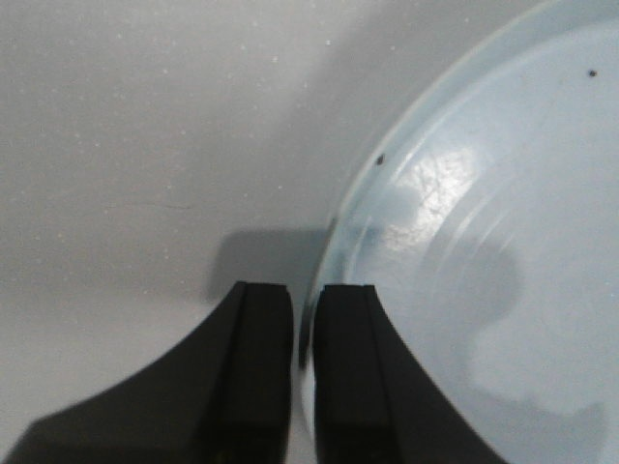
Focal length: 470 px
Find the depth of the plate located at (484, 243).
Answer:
13.4cm
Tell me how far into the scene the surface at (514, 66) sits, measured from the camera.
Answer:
12.3cm
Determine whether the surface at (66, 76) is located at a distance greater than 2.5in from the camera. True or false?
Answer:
true
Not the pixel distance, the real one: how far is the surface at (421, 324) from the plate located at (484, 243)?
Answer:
2.9cm
